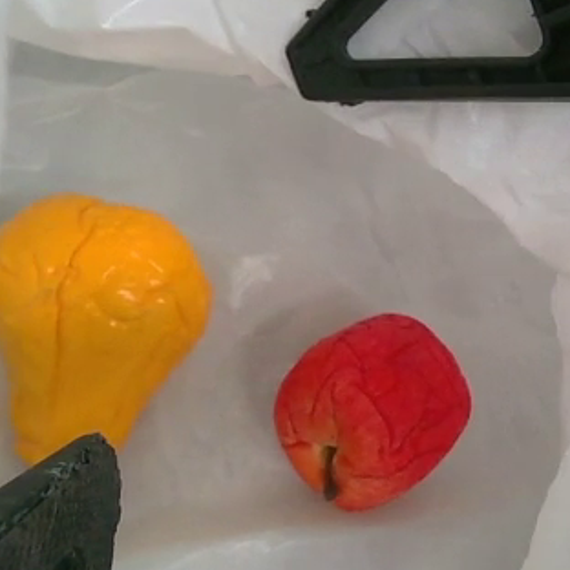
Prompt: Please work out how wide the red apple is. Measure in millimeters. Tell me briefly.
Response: My estimate is 63 mm.

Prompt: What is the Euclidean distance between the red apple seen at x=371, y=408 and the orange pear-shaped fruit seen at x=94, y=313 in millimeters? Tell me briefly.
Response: It's about 86 mm.

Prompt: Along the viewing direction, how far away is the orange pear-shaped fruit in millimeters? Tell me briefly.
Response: Maybe 204 mm.

